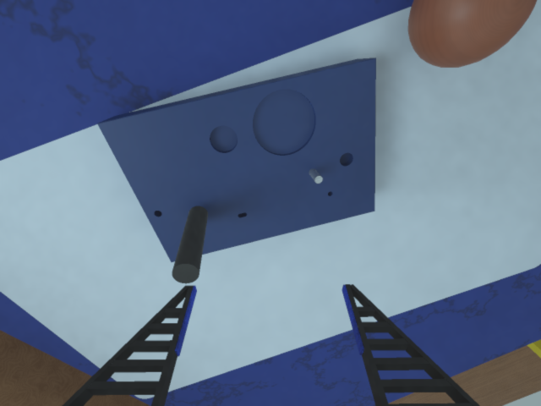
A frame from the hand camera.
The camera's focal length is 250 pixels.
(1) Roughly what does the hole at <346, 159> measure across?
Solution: Around 0.4 inches
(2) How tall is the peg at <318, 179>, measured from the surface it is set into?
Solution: Around 0.6 inches
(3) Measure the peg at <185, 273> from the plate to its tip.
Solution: Around 2.7 inches
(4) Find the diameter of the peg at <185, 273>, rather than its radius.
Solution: Around 0.6 inches
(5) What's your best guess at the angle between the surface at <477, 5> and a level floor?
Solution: Around 36 deg
